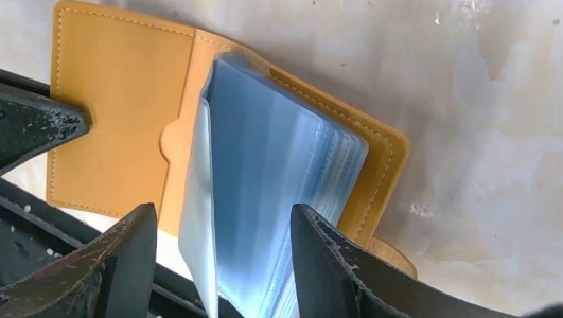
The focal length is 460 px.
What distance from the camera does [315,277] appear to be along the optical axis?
0.346 ft

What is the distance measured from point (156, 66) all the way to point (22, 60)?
0.397ft

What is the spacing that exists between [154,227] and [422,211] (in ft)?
0.30

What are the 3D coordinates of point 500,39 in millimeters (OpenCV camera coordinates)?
(63, -35, 139)

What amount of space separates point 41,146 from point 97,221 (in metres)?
0.09

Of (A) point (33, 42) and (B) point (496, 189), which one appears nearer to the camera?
(B) point (496, 189)

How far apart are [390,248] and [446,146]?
4.4cm

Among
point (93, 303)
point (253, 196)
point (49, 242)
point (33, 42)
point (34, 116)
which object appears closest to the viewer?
point (93, 303)

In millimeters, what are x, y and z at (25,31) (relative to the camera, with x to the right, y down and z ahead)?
(-146, -73, 246)

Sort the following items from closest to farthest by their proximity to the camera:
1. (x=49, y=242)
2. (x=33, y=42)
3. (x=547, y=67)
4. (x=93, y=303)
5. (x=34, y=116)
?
(x=93, y=303), (x=547, y=67), (x=34, y=116), (x=33, y=42), (x=49, y=242)

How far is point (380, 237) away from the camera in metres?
0.18

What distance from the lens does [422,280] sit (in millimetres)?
174

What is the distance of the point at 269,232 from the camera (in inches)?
6.20

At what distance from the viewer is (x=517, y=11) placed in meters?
0.14

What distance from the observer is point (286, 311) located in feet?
0.56

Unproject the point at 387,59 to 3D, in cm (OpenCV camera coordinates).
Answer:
(3.5, -3.3, 15.6)

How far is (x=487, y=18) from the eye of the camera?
0.455 ft

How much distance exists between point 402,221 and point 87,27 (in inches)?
5.68

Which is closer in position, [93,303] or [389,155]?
[93,303]

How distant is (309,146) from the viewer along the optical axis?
0.14 meters

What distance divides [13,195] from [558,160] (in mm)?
328

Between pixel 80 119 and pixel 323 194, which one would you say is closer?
pixel 323 194

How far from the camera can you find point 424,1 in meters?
0.14
